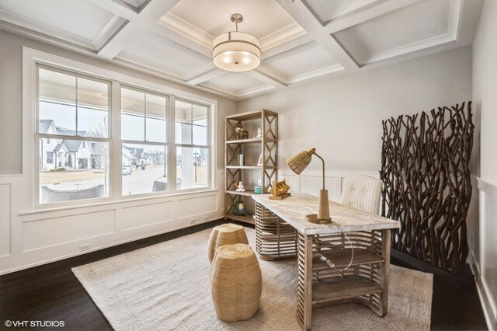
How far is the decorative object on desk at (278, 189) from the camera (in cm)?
279.3
